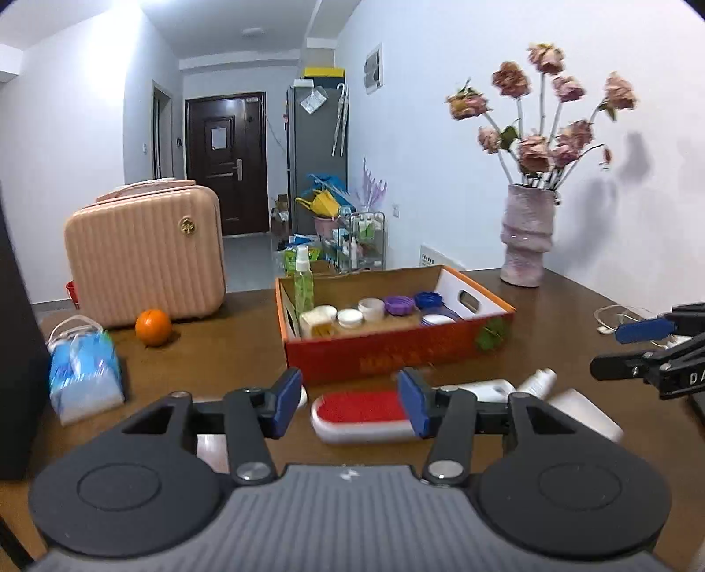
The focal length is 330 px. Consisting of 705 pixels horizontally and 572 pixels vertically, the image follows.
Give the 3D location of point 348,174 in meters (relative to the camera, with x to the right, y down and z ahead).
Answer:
(-0.022, -1.152, 3.003)

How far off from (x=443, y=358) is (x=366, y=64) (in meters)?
2.453

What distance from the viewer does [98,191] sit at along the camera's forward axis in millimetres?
2031

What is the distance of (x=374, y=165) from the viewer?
91.69 inches

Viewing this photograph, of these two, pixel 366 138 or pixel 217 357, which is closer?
pixel 217 357

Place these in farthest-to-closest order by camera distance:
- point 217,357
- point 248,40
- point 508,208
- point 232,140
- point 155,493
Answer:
point 232,140, point 248,40, point 508,208, point 217,357, point 155,493

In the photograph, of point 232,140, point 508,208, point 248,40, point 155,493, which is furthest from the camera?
point 232,140

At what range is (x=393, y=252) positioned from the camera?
84.31 inches

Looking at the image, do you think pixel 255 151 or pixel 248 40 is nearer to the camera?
pixel 248 40

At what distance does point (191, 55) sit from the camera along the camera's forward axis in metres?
3.156

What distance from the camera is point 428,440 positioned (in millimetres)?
315

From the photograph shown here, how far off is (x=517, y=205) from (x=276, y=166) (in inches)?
171.70

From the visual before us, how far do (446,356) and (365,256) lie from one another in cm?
189.8

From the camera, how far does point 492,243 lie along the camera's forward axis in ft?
3.837

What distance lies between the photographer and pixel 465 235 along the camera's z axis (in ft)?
4.409

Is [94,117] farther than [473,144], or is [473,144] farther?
[94,117]

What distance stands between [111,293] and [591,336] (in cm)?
89.1

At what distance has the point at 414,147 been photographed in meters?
1.680

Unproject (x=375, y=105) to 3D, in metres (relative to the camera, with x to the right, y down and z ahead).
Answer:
(0.181, -1.388, 2.133)

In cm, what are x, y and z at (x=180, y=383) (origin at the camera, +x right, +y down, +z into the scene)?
(-23.1, 12.2, 39.3)

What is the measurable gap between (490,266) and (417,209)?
2.243 ft

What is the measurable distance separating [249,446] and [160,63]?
4145 millimetres

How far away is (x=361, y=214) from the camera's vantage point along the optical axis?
2203 mm
